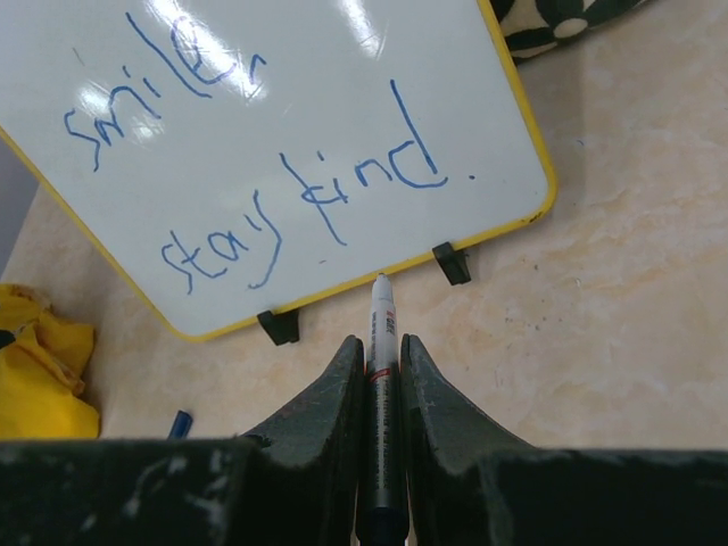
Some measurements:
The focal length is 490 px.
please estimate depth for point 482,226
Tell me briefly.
Roughly 0.322 m.

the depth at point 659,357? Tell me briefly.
The camera is 0.279 m from point 659,357.

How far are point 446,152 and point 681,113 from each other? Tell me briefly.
I'd say 0.167 m.

